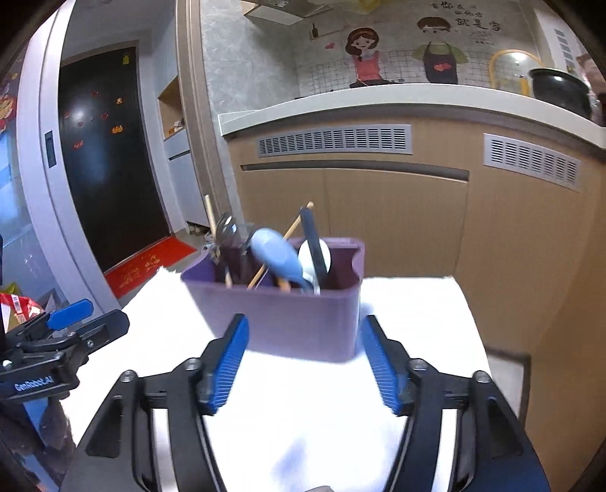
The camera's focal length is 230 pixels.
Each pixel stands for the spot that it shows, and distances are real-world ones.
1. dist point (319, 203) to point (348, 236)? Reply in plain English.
distance from point (319, 203) to point (348, 236) is roughly 0.151m
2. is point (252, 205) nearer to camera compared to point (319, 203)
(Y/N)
N
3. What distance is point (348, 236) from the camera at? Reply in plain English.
The camera's distance to point (348, 236) comes out to 0.782m.
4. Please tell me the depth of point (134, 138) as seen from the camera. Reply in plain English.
The range from the camera to point (134, 138) is 1.565m.
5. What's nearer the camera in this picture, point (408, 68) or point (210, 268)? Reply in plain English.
Between point (408, 68) and point (210, 268), the lens is nearest to point (210, 268).
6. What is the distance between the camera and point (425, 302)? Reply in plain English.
As far as I can tell, point (425, 302) is 0.284m from the camera.
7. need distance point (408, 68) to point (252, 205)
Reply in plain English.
As the crow flies, point (408, 68) to point (252, 205) is 1.023m.
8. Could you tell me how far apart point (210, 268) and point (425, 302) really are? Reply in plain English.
Point (425, 302) lies at a distance from point (210, 268) of about 0.284m.
